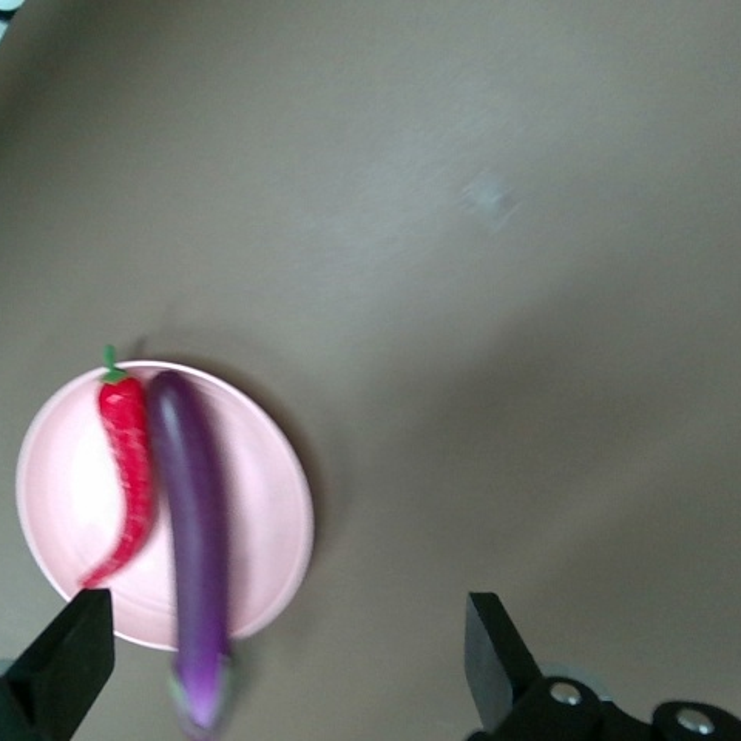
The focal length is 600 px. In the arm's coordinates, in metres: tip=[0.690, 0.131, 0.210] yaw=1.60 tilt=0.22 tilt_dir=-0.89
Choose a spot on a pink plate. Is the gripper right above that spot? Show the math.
Pink plate: at (70, 500)
Where the gripper would land: (374, 400)
Error right in the image ≈ -0.207 m
Error up in the image ≈ -0.073 m
Image right, in the arm's axes = (cos(yaw), sin(yaw)) = (cos(1.60), sin(1.60)) = (-0.029, 1.000)
Image up, in the arm's axes = (-sin(yaw), cos(yaw)) = (-1.000, -0.029)
Move = error right · image right + error up · image up = -0.207 · (-0.029, 1.000) + (-0.073) · (-1.000, -0.029) = (0.079, -0.205) m
Goal = tip + move = (0.690, 0.131) + (0.079, -0.205) = (0.769, -0.074) m
Distance to move = √(0.079² + (-0.205)²) = 0.220 m
Lined up (within 0.02 m)? 0.220 ≥ 0.02, so no
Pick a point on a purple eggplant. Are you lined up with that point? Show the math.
Purple eggplant: at (182, 446)
Where the gripper would land: (374, 400)
Error right in the image ≈ -0.109 m
Error up in the image ≈ -0.020 m
Image right, in the arm's axes = (cos(yaw), sin(yaw)) = (cos(1.60), sin(1.60)) = (-0.029, 1.000)
Image up, in the arm's axes = (-sin(yaw), cos(yaw)) = (-1.000, -0.029)
Move = error right · image right + error up · image up = -0.109 · (-0.029, 1.000) + (-0.020) · (-1.000, -0.029) = (0.023, -0.108) m
Goal = tip + move = (0.690, 0.131) + (0.023, -0.108) = (0.713, 0.023) m
Distance to move = √(0.023² + (-0.108)²) = 0.110 m
Lined up (within 0.02 m)? 0.110 ≥ 0.02, so no
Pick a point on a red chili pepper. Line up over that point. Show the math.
Red chili pepper: at (121, 392)
Where the gripper would land: (374, 400)
Error right in the image ≈ -0.147 m
Error up in the image ≈ 0.011 m
Image right, in the arm's axes = (cos(yaw), sin(yaw)) = (cos(1.60), sin(1.60)) = (-0.029, 1.000)
Image up, in the arm's axes = (-sin(yaw), cos(yaw)) = (-1.000, -0.029)
Move = error right · image right + error up · image up = -0.147 · (-0.029, 1.000) + 0.011 · (-1.000, -0.029) = (-0.007, -0.147) m
Goal = tip + move = (0.690, 0.131) + (-0.007, -0.147) = (0.683, -0.016) m
Distance to move = √((-0.007)² + (-0.147)²) = 0.147 m
Lined up before the move (within 0.02 m)? 0.147 ≥ 0.02, so no
